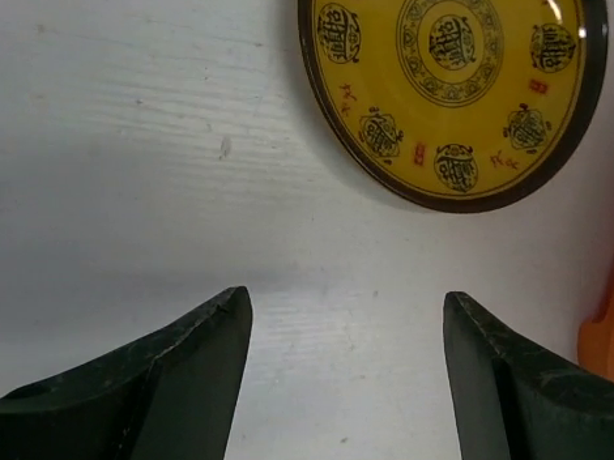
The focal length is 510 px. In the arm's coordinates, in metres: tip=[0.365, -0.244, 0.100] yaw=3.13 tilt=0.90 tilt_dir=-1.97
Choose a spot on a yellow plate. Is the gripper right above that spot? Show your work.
Yellow plate: at (451, 50)
Spot straight below the gripper: (275, 272)
Error right in the image ≈ 0.078 m
Error up in the image ≈ 0.098 m
Image right, in the arm's axes = (cos(yaw), sin(yaw)) = (cos(3.13), sin(3.13)) = (-1.000, 0.012)
Image up, in the arm's axes = (-sin(yaw), cos(yaw)) = (-0.012, -1.000)
Move = error right × image right + error up × image up = 0.078 × (-1.000, 0.012) + 0.098 × (-0.012, -1.000) = (-0.079, -0.097) m
Goal = tip + move = (0.365, -0.244) + (-0.079, -0.097) = (0.286, -0.341) m
Distance to move = √((-0.079)² + (-0.097)²) = 0.125 m
Lined up (within 0.02 m)? 0.125 ≥ 0.02, so no
